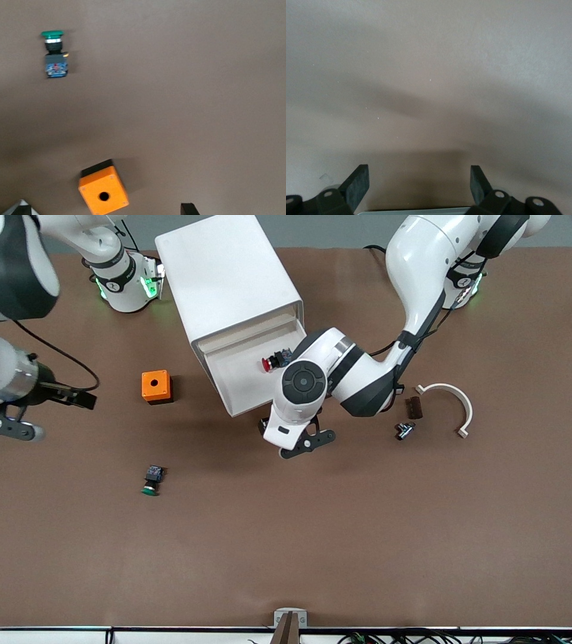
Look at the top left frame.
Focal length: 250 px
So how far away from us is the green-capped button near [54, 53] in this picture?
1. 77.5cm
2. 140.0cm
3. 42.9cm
3. 42.9cm
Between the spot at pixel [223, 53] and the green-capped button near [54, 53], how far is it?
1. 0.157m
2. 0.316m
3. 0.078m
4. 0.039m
2. 0.316m
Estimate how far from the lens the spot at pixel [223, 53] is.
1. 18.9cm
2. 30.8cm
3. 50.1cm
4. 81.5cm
3. 50.1cm
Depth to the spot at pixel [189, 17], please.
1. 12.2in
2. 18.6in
2. 18.6in
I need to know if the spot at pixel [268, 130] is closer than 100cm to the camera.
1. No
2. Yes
2. Yes
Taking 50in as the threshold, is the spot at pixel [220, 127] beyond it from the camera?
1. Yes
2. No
2. No
